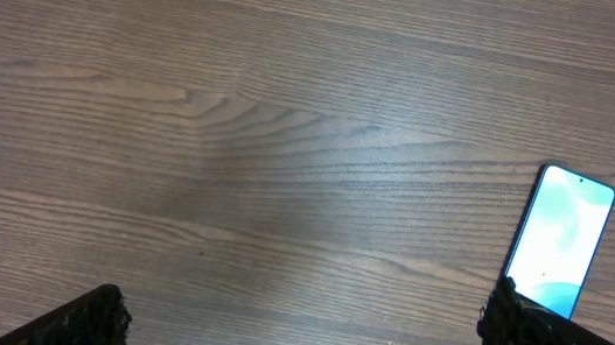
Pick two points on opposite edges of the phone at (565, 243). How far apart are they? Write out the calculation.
Physical size ≈ 7.8 cm
Edges: (520, 226), (594, 254)
Size in the image = √((594 - 520)² + (254 - 226)²) = 79 px
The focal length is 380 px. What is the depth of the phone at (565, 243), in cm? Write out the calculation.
Depth = focal length × physical size / size in the image = 380 × 7.8 / 79 = 37.5 cm
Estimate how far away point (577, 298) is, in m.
0.362
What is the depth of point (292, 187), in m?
0.362
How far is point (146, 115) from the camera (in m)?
0.358
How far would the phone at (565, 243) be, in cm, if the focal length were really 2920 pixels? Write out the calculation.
Depth = focal length × physical size / size in the image = 2920 × 7.8 / 79 = 288.3 cm
